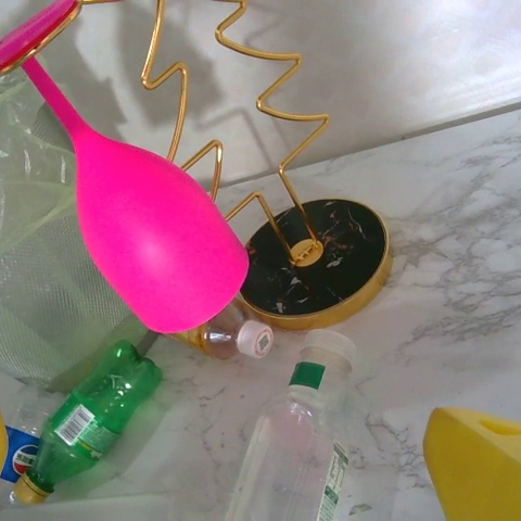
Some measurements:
From the camera's view, which side of the green bottle seen at column 88, row 419 faces away from the white cap seen at column 300, row 434, left or right, so a sideways reach there won't hit the white cap seen at column 300, row 434? Left.
In OpenGL-style texture coordinates with v = 0 at the bottom of the image, which has the smaller v, the white cap seen at column 300, row 434 or the brown bottle seen at column 229, row 335? The white cap.
With a dark bar growing down from the image's top, would the brown bottle seen at column 229, row 335 stay uncovered longer than the white cap seen at column 300, row 434? No.
If a robot sorting these two by position mixed up its rule and ordered them left-to-right instead of right-to-left, which comes first, the green bottle seen at column 88, row 419 or the brown bottle seen at column 229, row 335? The green bottle.
